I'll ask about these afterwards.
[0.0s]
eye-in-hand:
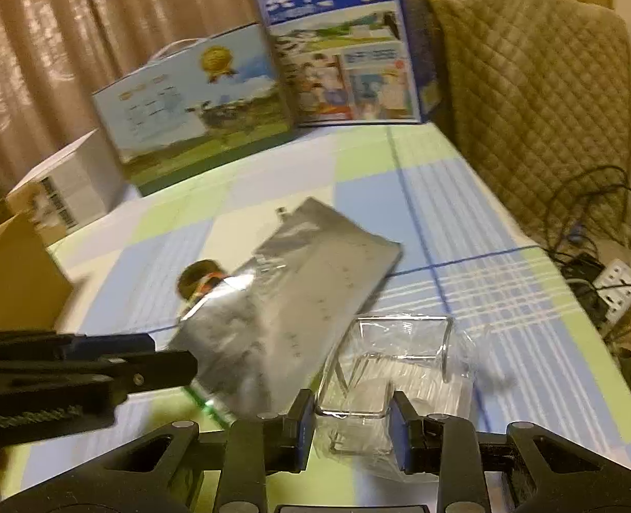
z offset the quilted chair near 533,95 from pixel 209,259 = 8 inches.
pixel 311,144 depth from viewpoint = 22 inches.
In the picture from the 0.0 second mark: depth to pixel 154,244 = 18 inches.
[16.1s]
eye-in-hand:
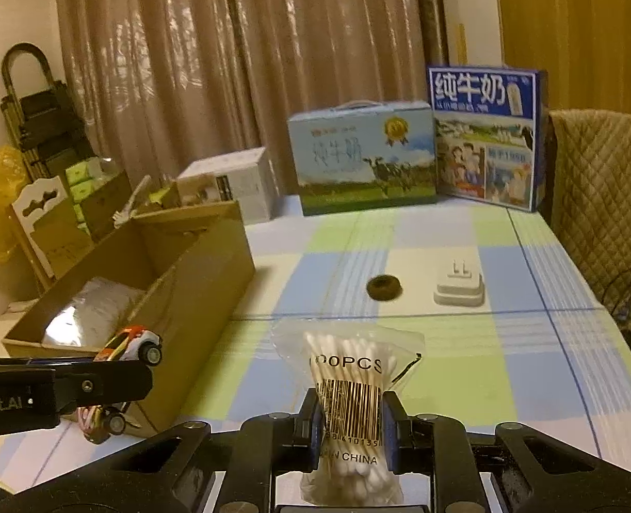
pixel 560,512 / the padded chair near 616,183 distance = 36 inches.
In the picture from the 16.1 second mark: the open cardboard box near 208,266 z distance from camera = 19 inches.
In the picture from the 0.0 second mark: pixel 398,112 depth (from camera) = 21 inches.
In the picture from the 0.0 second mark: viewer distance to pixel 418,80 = 19 inches.
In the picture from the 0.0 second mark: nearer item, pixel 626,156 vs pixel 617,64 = Pixel 617,64.
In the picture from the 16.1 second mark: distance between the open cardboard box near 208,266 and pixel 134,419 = 8 inches.
